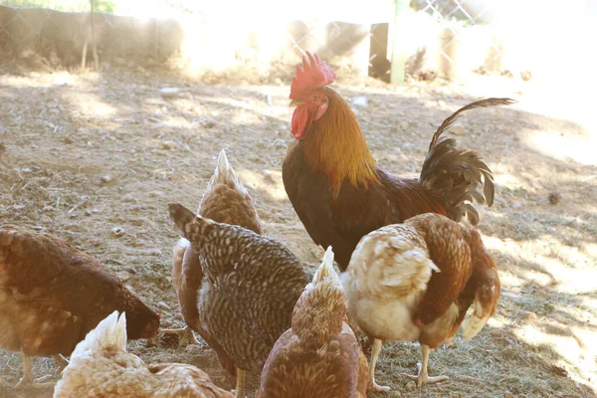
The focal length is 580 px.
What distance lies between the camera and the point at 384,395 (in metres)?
3.15

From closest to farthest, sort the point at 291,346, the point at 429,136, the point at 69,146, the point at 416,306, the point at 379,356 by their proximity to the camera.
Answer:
the point at 291,346 < the point at 416,306 < the point at 379,356 < the point at 69,146 < the point at 429,136

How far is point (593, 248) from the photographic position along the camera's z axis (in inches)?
191

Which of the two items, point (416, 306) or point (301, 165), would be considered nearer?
point (416, 306)

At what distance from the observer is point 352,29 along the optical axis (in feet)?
24.7

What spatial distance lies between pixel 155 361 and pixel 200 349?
303mm

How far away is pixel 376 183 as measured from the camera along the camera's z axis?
3.61 meters

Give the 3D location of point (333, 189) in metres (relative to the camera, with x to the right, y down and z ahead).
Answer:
(0.21, -0.06, 3.48)

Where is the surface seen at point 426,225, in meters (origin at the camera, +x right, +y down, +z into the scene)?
(0.64, 0.13, 2.92)

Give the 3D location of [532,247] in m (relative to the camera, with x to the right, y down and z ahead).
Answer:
(1.94, 0.40, 4.79)

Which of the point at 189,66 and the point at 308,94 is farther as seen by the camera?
the point at 189,66

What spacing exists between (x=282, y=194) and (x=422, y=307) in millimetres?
2441

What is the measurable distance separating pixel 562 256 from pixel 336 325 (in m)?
3.20

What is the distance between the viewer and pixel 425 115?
6789 millimetres

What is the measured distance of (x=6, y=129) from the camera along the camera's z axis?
5383 millimetres

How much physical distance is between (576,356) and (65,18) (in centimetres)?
643

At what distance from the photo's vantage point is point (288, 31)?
7.43 metres

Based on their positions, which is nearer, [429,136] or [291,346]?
[291,346]

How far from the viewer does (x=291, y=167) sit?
11.7 feet

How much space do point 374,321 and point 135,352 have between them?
1352 millimetres

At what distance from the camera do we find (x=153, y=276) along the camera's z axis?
3809 mm

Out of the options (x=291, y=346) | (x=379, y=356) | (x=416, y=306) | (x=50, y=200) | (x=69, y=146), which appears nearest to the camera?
(x=291, y=346)

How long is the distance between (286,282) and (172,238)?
5.88 feet
